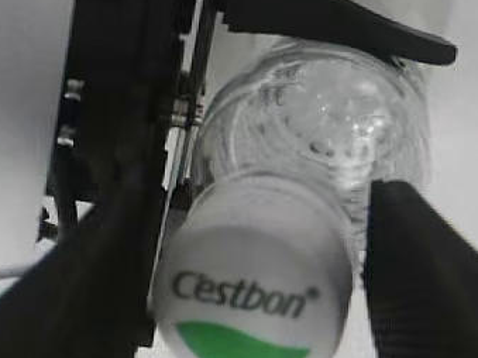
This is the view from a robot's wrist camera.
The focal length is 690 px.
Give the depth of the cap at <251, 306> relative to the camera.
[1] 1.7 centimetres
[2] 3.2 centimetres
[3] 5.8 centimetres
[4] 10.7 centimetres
4

